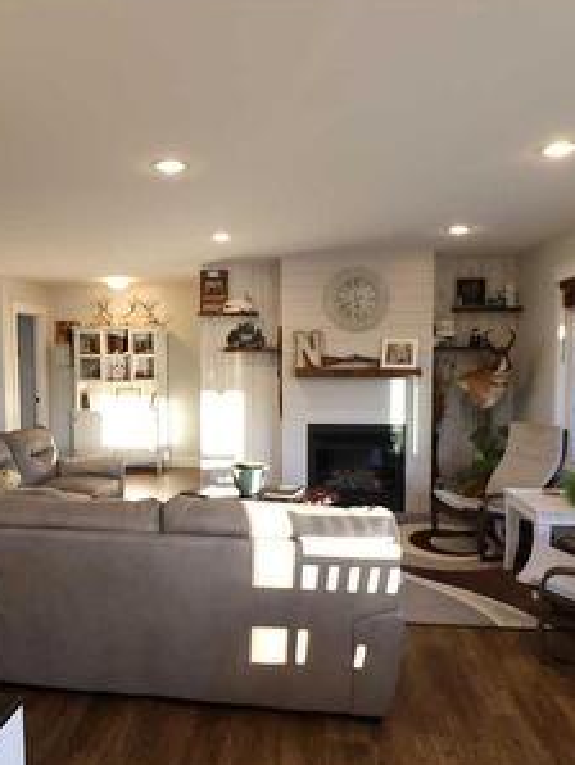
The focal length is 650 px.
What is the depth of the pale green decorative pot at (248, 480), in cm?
452.7
